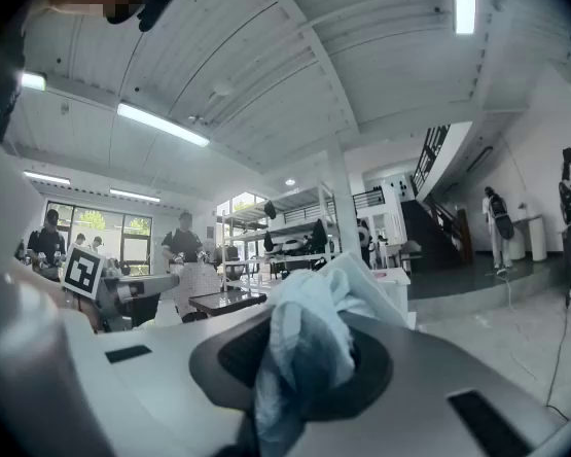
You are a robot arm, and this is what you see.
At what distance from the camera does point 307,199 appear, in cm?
I'd say 226.5 cm.
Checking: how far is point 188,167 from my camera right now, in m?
Depth: 2.803 m.
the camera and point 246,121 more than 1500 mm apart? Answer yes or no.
yes
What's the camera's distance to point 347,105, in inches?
59.7 in.
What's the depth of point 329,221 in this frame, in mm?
Maybe 1960 mm.
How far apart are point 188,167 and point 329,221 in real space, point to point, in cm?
It's about 293.5 cm.
